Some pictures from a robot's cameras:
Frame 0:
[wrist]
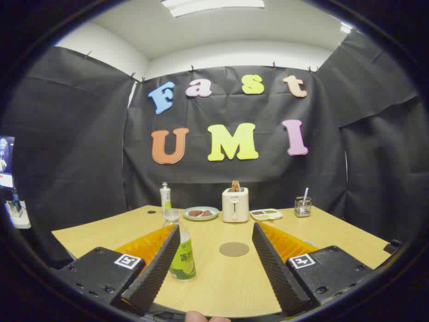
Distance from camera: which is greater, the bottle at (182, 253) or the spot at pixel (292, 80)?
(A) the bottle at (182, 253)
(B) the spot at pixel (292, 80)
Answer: (B) the spot at pixel (292, 80)
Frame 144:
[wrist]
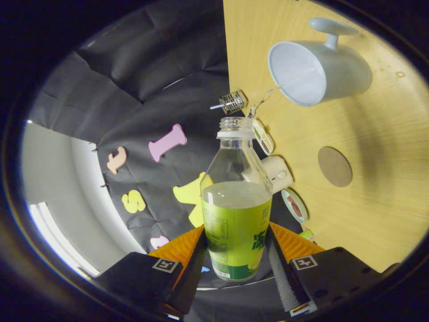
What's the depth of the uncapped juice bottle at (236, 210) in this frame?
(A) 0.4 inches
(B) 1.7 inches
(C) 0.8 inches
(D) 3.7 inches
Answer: (D) 3.7 inches
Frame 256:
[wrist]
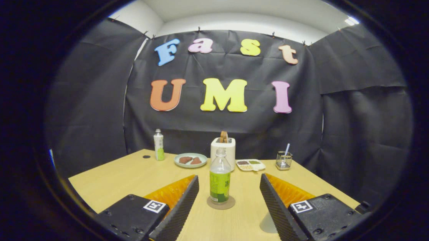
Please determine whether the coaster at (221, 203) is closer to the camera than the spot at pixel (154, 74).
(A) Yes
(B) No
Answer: (A) Yes
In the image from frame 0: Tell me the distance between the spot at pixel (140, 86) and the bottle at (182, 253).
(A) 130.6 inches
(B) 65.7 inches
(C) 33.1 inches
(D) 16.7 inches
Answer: (B) 65.7 inches
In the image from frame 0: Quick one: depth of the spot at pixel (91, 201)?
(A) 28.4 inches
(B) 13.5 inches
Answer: (A) 28.4 inches
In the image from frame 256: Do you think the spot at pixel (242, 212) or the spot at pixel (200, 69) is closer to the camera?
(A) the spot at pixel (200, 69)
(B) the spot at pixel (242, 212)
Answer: (B) the spot at pixel (242, 212)
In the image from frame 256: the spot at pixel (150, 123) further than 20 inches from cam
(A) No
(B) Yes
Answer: (B) Yes
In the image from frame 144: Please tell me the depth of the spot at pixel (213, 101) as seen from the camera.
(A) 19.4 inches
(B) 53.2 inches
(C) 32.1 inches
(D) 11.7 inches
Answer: (C) 32.1 inches
